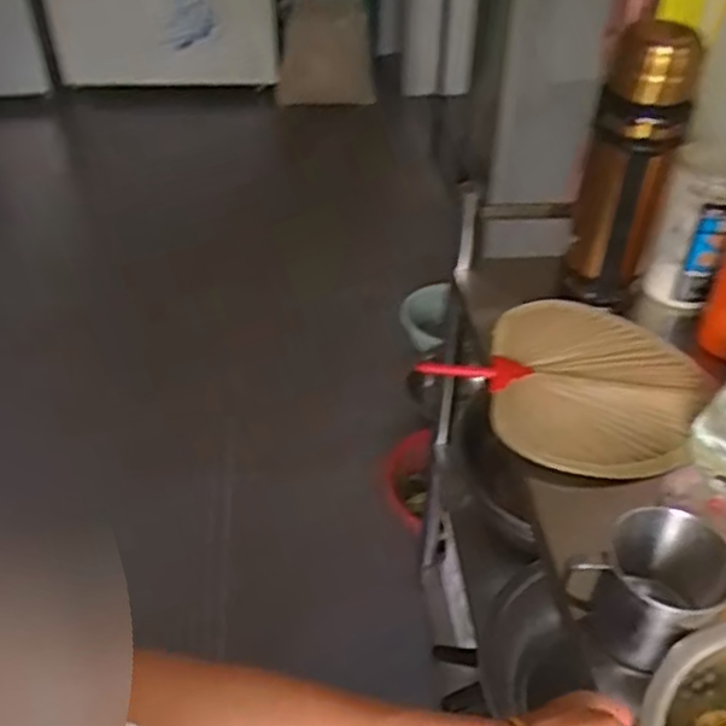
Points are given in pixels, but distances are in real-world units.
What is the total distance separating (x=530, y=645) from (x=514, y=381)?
16.13 inches

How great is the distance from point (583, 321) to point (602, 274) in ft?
0.23

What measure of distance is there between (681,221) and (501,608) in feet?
1.95

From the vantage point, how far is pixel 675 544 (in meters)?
0.65

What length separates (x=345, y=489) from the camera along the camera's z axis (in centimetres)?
171.8

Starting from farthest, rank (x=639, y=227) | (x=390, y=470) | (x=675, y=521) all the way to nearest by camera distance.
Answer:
(x=390, y=470)
(x=639, y=227)
(x=675, y=521)

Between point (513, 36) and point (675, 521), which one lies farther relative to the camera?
point (513, 36)

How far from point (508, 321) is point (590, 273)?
0.422ft

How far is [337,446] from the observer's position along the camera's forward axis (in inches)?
87.59

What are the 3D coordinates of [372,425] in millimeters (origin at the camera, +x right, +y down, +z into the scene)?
(28, 181, 2214)

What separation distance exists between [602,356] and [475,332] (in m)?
0.33

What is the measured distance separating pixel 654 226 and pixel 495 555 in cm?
56.2

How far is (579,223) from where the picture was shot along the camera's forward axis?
3.404 ft

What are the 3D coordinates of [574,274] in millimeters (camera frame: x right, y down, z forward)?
(297, -124, 1060)

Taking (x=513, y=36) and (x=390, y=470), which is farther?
(x=513, y=36)

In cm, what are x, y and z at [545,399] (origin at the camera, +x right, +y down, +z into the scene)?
(21.9, 4.4, 90.4)

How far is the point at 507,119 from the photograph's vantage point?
8.309 feet

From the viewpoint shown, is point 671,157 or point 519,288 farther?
point 519,288

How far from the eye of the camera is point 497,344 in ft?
3.27

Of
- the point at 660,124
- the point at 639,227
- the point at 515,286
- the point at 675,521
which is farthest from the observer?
the point at 515,286

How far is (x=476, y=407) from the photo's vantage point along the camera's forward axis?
4.015 feet

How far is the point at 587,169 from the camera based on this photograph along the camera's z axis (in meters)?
1.03

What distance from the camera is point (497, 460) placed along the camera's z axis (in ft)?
4.00
